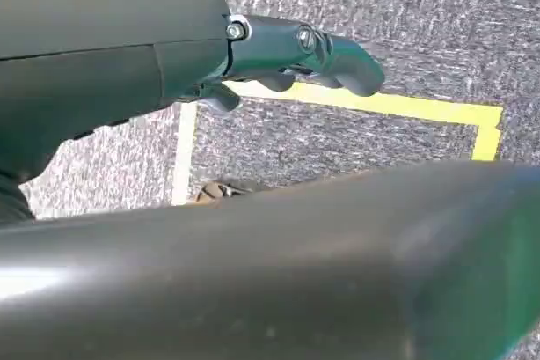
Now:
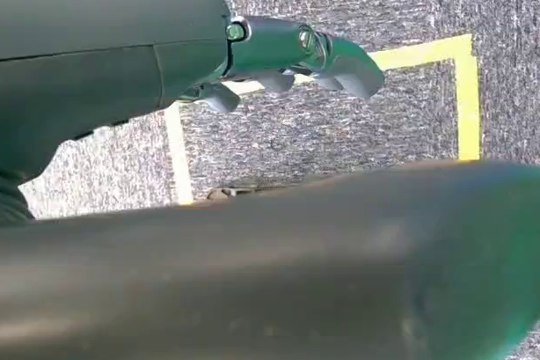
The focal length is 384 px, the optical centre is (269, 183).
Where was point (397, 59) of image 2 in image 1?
[423, 109]
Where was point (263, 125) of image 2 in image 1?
[276, 134]
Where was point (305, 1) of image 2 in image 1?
[352, 26]
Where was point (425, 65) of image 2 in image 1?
[449, 124]
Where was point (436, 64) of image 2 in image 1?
[460, 127]
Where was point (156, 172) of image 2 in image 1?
[159, 149]
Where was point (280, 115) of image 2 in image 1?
[296, 130]
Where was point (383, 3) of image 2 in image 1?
[427, 51]
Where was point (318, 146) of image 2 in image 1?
[324, 171]
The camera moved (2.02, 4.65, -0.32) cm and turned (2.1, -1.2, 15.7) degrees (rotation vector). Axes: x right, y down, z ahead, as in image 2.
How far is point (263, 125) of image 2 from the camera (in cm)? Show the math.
Match in image 1: (276, 134)
Lens distortion: small
Corrected for the turn = (276, 134) rotated by (-2.1, 1.2, -15.7) degrees = (272, 147)
Disparity in y = 147 - 125 = 22 px
Pixels from centre = 147 - 183 = -36 px
Depth = (focal length * move down - pixels from centre * move ahead) / disparity = (384 * 4.65 - (-36) * (-0.32)) / 22 = (1785.6 - 11.52) / 22 = 1774.08 / 22 = 80.6 cm
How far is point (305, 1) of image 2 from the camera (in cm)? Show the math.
Match in image 1: (352, 26)
Lens distortion: small
Corrected for the turn = (352, 26) rotated by (-2.1, 1.2, -15.7) degrees = (316, 24)
Disparity in y = 24 - 1 = 23 px
Pixels from centre = 24 - 183 = -159 px
Depth = (focal length * move down - pixels from centre * move ahead) / disparity = (384 * 4.65 - (-159) * (-0.32)) / 23 = (1785.6 - 50.88) / 23 = 1734.72 / 23 = 75.4 cm
